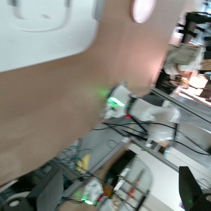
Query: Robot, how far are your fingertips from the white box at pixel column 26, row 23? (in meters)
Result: 0.328
